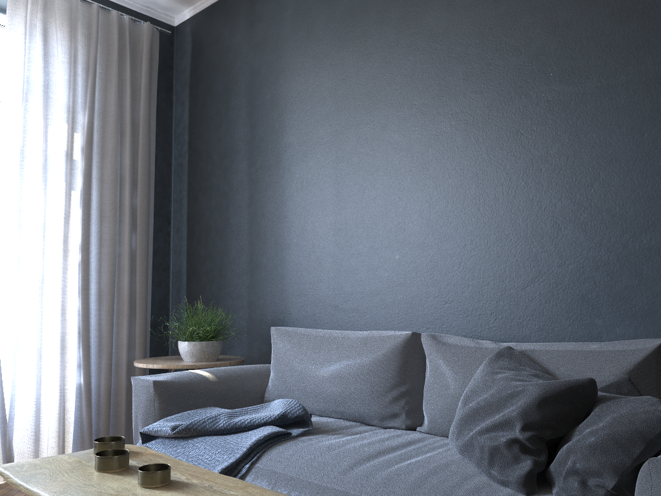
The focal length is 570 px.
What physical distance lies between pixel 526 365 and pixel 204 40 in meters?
3.15

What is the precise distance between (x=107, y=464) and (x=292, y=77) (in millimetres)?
2552

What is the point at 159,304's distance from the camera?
3.96 m

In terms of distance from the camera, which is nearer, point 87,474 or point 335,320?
point 87,474

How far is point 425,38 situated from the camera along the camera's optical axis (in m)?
2.67

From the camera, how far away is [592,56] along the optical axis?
7.05ft

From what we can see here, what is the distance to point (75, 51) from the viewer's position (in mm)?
3418

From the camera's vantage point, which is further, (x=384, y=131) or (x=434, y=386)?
(x=384, y=131)

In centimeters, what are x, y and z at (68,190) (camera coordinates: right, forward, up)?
(-153, 335, 39)

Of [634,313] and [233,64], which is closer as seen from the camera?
[634,313]

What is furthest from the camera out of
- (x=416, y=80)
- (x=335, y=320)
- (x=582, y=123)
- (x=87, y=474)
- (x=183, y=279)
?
(x=183, y=279)

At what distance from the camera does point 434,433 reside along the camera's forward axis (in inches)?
82.7

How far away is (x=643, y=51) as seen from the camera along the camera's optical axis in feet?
6.65

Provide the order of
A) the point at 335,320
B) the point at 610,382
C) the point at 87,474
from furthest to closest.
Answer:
1. the point at 335,320
2. the point at 610,382
3. the point at 87,474

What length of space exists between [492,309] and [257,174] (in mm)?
1713

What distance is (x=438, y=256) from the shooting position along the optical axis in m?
2.55

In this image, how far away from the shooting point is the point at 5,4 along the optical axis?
3.44m

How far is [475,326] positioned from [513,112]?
2.95 feet

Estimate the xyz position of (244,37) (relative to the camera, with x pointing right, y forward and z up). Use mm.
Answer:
(-540, 3617, 1390)

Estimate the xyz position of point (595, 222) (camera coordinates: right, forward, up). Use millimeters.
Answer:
(975, 2106, 127)

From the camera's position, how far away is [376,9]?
9.46ft

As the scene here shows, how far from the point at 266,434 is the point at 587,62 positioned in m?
1.82

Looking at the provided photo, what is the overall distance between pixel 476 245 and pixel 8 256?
2462 mm
